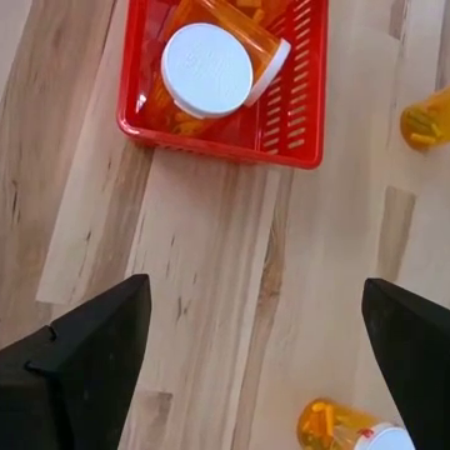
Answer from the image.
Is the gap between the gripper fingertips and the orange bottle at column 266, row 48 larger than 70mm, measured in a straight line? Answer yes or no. Yes
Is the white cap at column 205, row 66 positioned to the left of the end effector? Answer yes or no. Yes
